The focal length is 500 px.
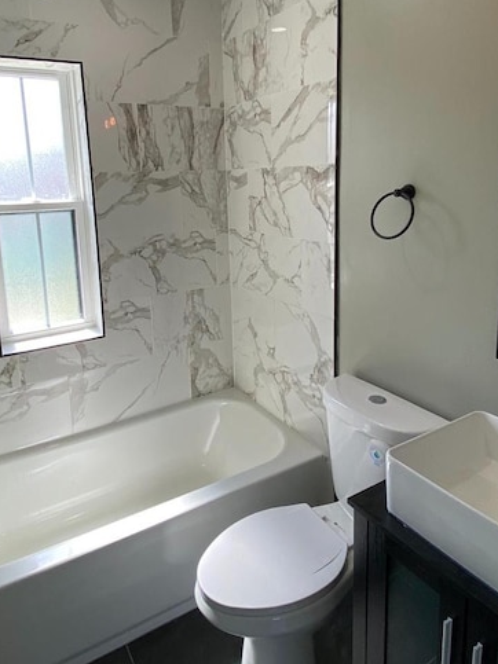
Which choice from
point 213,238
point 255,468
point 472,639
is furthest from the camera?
point 213,238

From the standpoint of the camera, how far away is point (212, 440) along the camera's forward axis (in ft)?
9.01

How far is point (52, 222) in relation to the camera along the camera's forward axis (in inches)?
88.5

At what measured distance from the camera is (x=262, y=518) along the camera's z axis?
1.83 metres

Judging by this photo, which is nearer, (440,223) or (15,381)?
(440,223)

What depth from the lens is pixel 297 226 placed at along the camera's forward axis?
2.13m

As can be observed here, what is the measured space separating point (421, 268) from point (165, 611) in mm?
1576

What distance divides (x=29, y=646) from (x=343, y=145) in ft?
6.65

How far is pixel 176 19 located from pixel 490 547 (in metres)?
2.36

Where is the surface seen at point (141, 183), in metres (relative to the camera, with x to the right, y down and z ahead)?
(-0.52, -0.73, 2.29)

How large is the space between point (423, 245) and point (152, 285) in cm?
136

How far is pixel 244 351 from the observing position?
9.00 ft

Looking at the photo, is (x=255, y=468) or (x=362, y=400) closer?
(x=362, y=400)

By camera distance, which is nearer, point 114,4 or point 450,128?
point 450,128

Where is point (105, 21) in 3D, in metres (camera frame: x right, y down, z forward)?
(-0.64, -1.39, 2.01)

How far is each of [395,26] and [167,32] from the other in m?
1.18

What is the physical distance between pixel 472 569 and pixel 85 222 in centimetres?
197

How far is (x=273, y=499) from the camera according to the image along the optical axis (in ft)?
7.14

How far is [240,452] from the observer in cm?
263

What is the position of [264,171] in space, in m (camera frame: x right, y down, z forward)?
(0.07, -0.77, 2.25)

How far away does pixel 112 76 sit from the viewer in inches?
82.3

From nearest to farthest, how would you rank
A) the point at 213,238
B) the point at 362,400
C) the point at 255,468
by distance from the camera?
the point at 362,400, the point at 255,468, the point at 213,238

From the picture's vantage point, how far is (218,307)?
8.90ft
